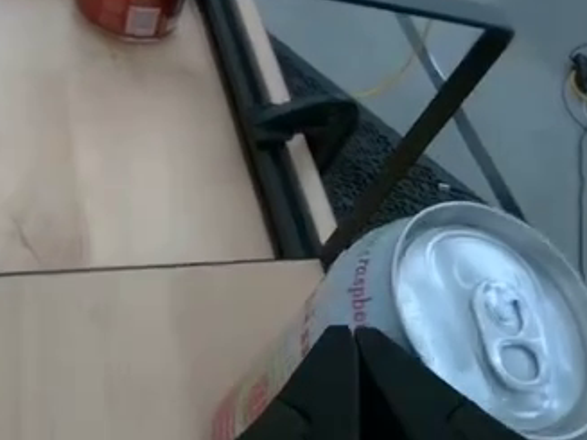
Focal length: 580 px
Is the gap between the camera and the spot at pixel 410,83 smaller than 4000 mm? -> Yep.
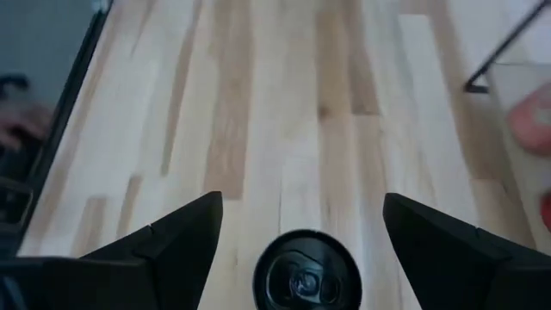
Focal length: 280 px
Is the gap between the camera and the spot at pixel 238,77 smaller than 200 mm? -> Nope.
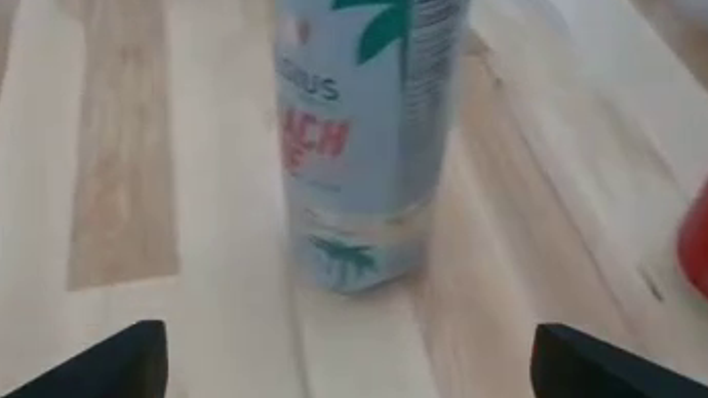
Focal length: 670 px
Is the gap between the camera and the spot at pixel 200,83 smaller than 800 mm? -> Yep.
